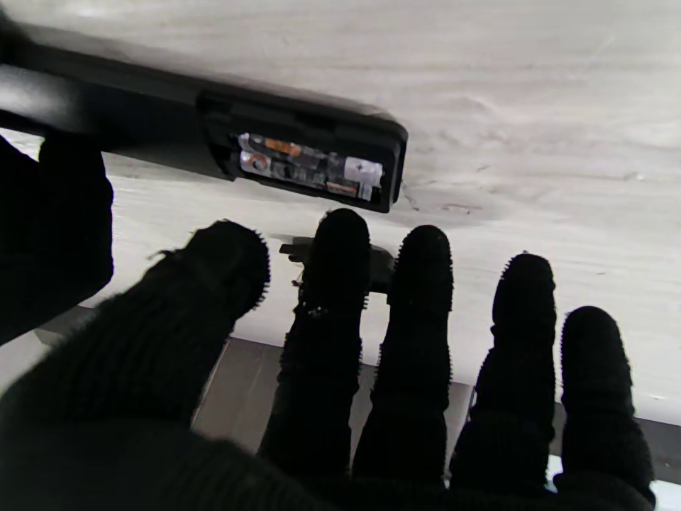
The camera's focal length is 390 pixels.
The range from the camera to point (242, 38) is 0.096 m.
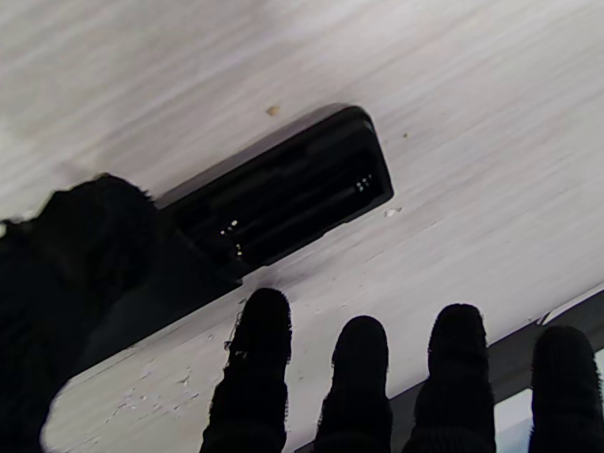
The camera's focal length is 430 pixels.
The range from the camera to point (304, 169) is 0.117 m.
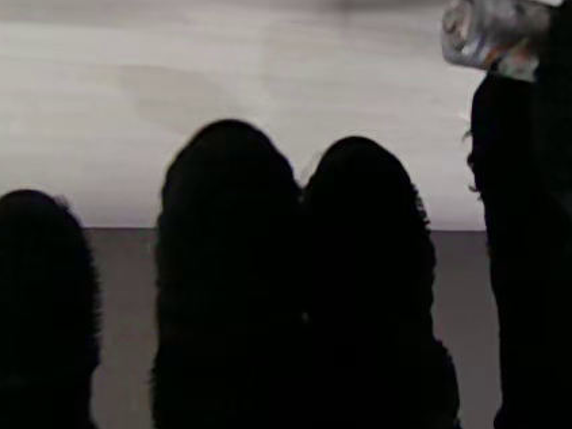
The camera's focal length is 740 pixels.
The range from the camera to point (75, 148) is 0.200 m.
